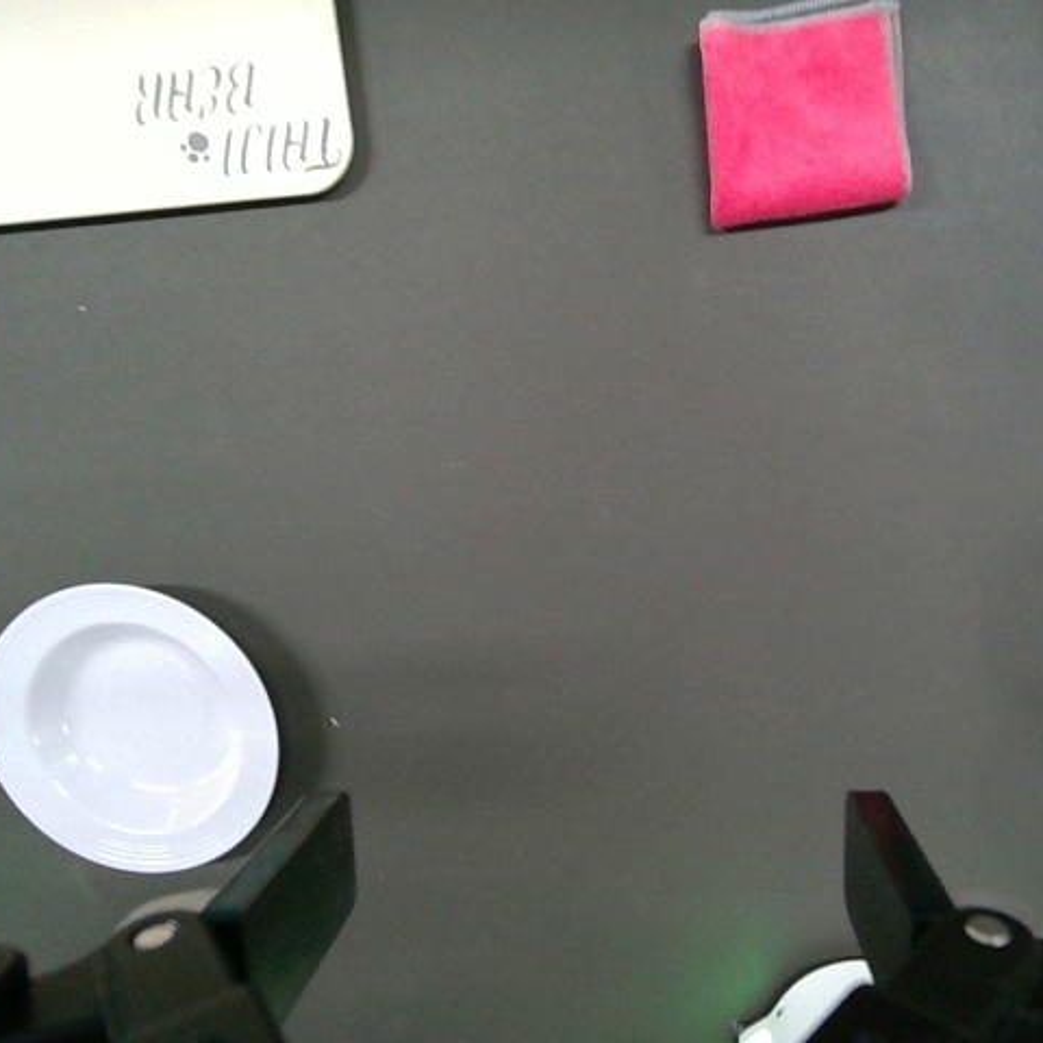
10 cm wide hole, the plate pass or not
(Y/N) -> N.
